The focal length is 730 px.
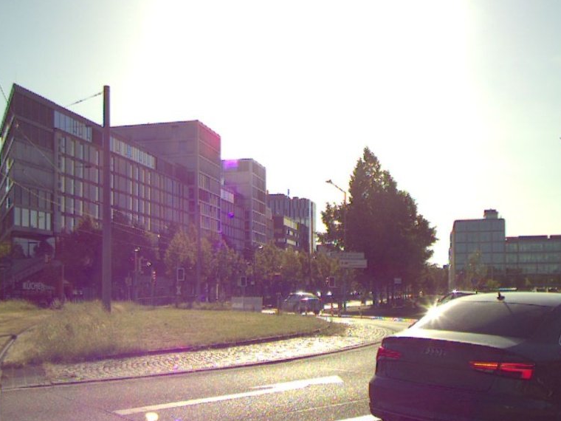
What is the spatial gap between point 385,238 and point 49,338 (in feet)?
188

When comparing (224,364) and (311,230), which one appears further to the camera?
(311,230)

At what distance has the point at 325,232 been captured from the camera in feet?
239

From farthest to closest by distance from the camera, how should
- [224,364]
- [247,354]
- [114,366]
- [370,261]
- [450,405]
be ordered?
[370,261]
[247,354]
[224,364]
[114,366]
[450,405]

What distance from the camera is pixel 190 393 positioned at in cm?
924

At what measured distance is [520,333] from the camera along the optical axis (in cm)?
604

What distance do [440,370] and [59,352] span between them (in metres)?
8.55

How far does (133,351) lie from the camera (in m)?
13.4

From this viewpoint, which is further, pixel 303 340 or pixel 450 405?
pixel 303 340

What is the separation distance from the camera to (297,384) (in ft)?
34.1

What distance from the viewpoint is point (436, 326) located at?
619cm

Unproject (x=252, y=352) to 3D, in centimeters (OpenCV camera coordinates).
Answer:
(-55, 262, 1380)

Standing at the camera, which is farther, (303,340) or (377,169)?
(377,169)

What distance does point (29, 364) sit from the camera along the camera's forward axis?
456 inches

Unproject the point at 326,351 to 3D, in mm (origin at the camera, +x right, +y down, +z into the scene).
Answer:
(928, 2774, 14816)

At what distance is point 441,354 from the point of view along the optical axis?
5.69 meters

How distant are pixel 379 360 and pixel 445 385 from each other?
0.60 m

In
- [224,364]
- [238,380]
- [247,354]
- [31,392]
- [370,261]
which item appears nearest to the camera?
[31,392]

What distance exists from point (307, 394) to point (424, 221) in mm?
62868

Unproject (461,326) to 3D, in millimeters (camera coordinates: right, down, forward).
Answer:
(1536, 958, 6345)

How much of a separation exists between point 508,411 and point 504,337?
1.93 feet

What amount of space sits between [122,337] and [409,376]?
38.1ft

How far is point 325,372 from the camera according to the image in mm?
11321
